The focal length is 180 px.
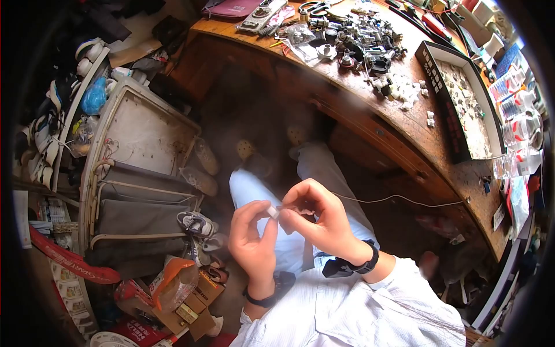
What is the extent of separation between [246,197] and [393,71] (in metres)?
0.538

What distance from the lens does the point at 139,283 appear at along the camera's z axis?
72.9 centimetres

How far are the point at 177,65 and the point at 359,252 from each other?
1.187m

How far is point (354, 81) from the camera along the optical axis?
31.0 cm

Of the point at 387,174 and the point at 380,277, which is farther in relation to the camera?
the point at 387,174

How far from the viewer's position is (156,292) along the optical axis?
0.576 metres

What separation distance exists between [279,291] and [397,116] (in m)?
0.420

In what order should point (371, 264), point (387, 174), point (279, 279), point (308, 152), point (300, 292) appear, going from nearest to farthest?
point (371, 264) < point (300, 292) < point (279, 279) < point (308, 152) < point (387, 174)

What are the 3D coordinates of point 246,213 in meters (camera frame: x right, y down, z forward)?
(-0.051, 0.054, 0.235)

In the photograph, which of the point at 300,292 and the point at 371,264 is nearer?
the point at 371,264

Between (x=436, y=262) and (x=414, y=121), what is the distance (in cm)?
132.7

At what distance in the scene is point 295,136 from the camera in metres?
1.037

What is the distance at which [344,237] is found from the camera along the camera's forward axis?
0.228 m

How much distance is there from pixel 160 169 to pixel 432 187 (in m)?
1.311

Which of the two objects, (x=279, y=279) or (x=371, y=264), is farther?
(x=279, y=279)

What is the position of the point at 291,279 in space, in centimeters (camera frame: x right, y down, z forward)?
(1.4, 21.7, 32.1)

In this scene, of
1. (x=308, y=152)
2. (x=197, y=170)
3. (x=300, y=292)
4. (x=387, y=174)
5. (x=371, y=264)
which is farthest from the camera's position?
(x=197, y=170)

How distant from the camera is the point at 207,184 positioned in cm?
108.1

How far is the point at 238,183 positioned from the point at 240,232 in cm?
34.7

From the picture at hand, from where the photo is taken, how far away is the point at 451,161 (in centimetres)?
26.4

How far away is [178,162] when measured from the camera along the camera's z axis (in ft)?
3.474

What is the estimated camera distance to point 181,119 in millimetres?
929

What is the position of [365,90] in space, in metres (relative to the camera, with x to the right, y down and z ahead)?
(0.162, -0.166, 0.304)
